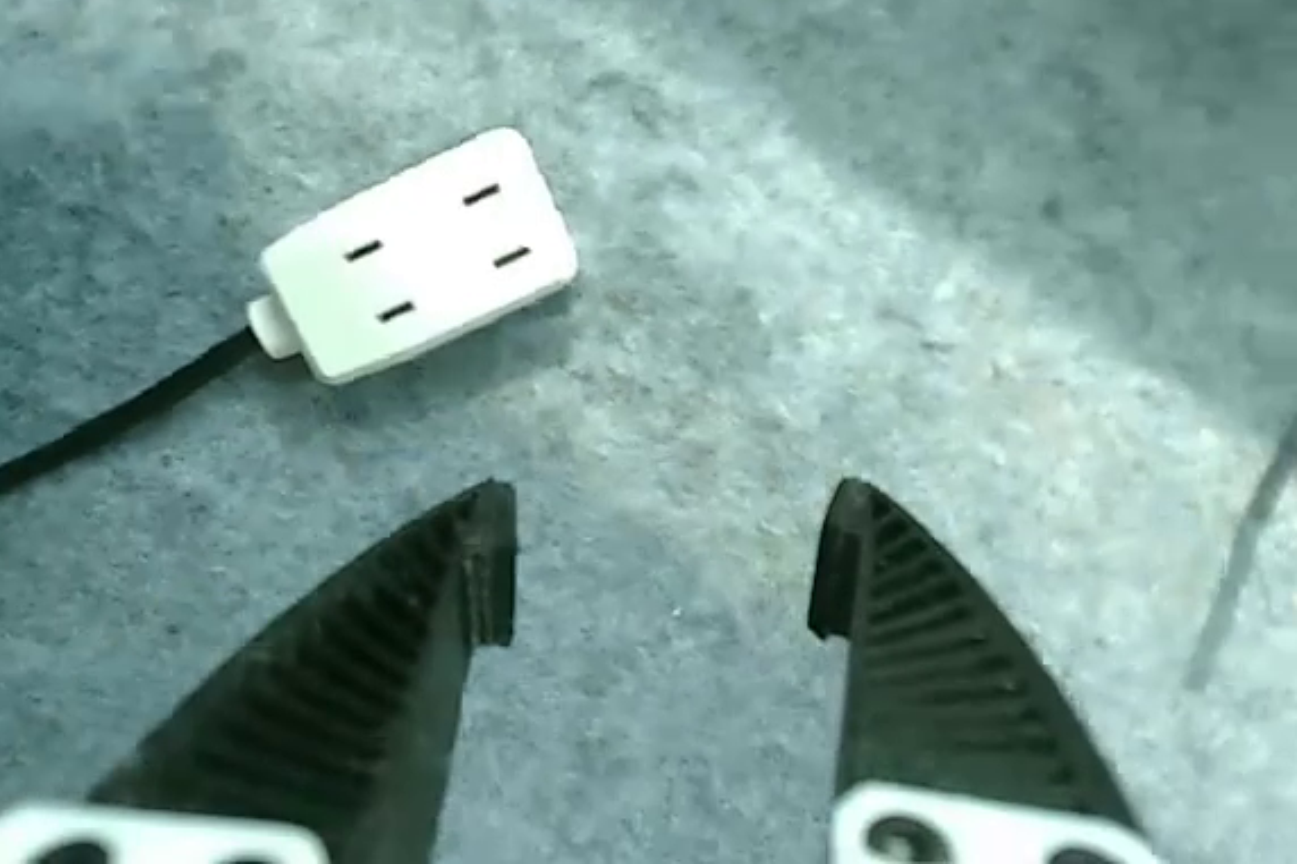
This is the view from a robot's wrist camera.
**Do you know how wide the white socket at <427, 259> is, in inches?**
Somewhere near 1.1 in.

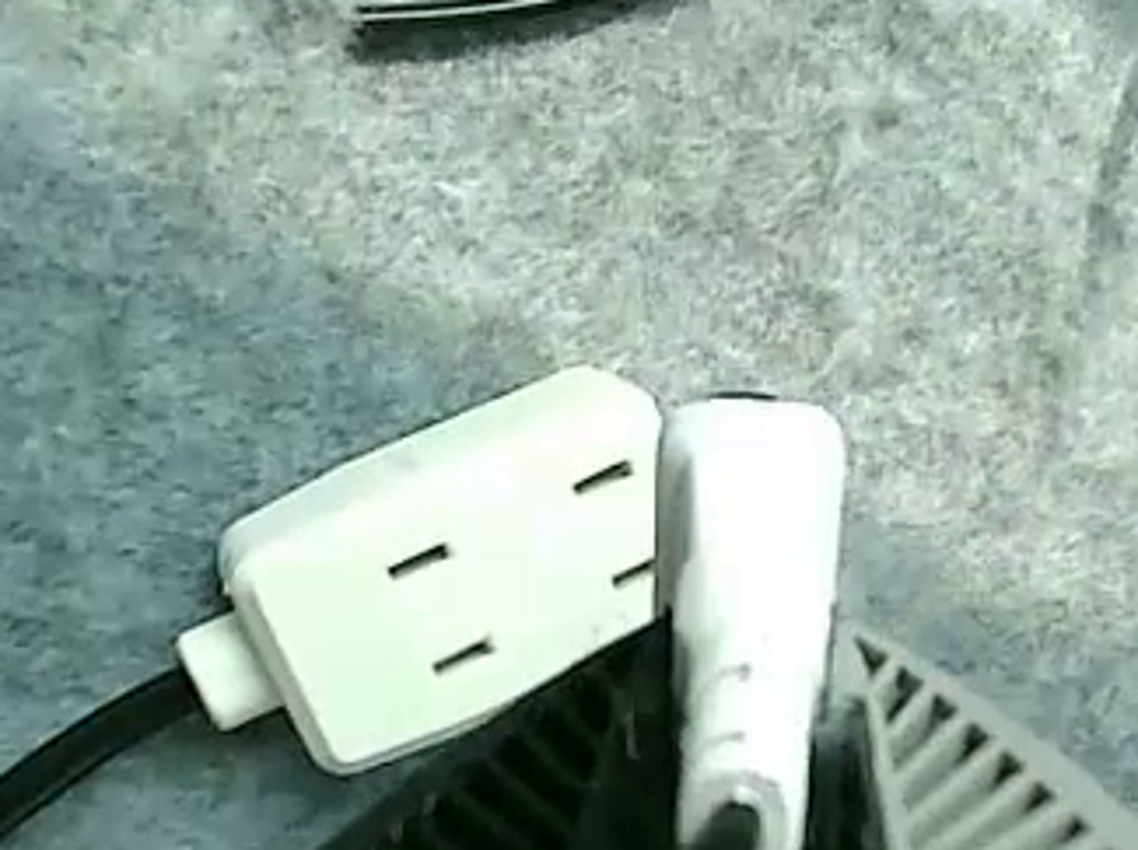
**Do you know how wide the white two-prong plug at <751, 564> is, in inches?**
Somewhere near 0.5 in.

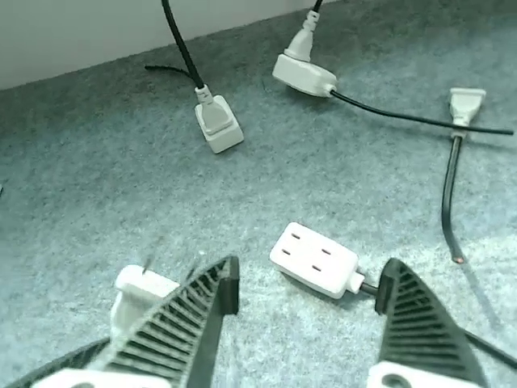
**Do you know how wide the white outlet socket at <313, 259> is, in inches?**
Somewhere near 1.2 in.

